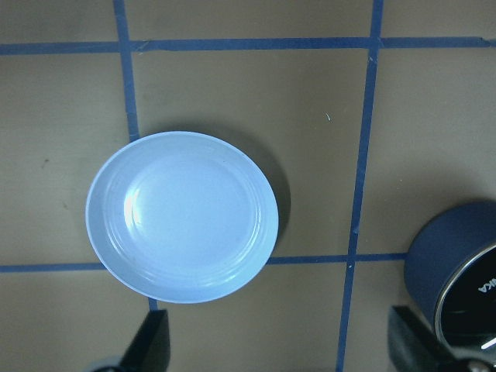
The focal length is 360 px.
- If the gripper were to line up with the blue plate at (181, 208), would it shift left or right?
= left
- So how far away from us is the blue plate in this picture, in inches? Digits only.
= 15.6
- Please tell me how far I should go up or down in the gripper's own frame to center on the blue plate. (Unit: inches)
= up by 0.4
